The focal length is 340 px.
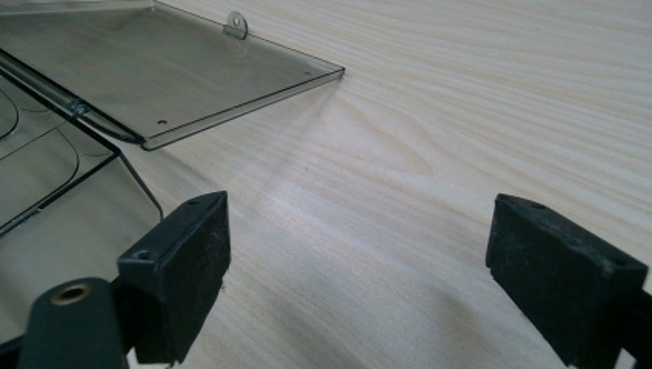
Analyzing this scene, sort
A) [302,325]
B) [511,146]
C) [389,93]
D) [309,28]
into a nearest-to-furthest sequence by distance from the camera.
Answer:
[302,325] → [511,146] → [389,93] → [309,28]

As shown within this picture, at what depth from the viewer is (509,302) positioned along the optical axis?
0.11m

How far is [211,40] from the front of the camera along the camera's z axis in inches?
8.92

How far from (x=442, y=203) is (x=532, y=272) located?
2.52 inches

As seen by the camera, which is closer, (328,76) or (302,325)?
(302,325)

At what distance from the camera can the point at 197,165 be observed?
0.513ft

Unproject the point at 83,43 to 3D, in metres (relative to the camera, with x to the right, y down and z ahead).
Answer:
(-0.169, -0.098, 0.232)

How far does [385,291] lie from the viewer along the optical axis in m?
0.12

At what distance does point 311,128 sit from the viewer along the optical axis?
168 millimetres

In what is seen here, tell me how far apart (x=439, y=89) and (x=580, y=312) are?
0.14 meters

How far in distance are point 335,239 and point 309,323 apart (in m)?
0.03

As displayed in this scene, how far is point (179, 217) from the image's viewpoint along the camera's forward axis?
0.07 metres

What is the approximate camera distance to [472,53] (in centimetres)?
20.3

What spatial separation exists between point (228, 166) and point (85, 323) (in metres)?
0.11

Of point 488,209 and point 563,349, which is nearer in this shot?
point 563,349

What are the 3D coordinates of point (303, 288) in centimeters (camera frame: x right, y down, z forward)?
(-0.8, 3.7, 11.8)

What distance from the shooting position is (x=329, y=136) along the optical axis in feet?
0.54

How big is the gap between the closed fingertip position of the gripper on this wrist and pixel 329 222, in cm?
2.4

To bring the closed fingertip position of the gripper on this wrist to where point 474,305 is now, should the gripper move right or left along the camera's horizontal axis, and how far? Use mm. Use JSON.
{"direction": "right", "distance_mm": 41}

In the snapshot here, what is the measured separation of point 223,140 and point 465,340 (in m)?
0.13

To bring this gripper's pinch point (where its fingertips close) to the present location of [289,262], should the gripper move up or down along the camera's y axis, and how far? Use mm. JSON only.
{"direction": "down", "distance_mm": 22}

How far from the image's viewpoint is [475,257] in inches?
4.81

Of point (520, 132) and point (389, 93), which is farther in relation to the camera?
point (389, 93)

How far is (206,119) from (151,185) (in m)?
0.05

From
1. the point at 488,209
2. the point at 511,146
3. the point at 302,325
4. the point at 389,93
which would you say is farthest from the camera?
the point at 389,93

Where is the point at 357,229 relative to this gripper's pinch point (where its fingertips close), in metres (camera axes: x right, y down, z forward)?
(0.004, 0.011, 0.019)

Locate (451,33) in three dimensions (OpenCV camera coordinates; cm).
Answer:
(8.3, -10.0, 22.0)
